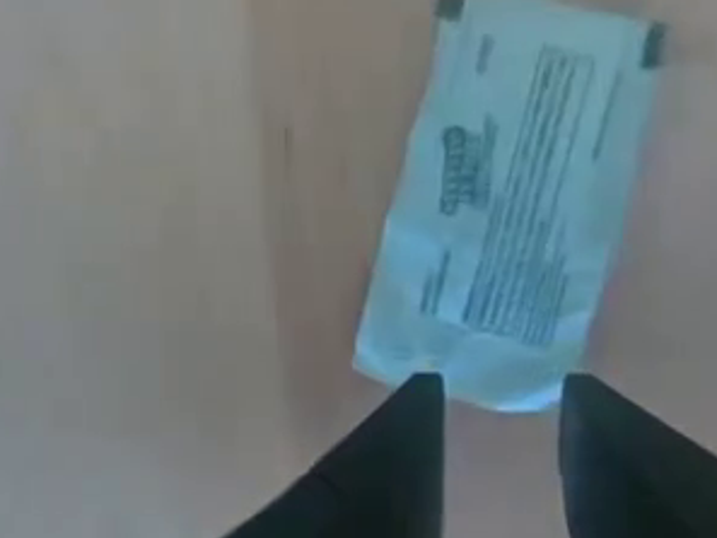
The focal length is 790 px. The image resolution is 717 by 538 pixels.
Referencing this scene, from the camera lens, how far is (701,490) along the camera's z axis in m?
0.068

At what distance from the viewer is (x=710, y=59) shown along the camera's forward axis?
11.2cm

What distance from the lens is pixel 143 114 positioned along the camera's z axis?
0.400 feet

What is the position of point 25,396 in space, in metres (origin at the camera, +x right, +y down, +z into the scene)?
(-0.053, 0.021, 0.130)

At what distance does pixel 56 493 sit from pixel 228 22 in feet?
0.262

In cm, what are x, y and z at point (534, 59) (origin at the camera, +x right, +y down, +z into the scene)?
(2.5, -3.0, 11.1)

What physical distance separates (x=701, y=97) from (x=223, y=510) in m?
0.098

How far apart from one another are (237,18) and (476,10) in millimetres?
35

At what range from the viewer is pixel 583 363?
119mm

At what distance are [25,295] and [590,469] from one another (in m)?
0.090

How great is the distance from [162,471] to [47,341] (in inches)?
1.08

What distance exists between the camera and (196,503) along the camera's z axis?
129 mm

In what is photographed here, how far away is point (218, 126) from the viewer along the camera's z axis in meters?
0.121

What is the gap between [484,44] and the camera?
11.3cm

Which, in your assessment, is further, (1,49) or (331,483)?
(1,49)

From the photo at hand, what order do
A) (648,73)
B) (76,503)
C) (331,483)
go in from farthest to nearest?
1. (76,503)
2. (648,73)
3. (331,483)

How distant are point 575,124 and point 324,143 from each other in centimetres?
3.7

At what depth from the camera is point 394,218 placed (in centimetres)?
11.9

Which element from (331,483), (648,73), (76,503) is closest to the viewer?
(331,483)

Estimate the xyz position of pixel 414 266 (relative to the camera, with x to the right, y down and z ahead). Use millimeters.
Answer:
(9, 0, 119)

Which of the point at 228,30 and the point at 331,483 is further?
the point at 228,30

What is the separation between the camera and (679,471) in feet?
0.236
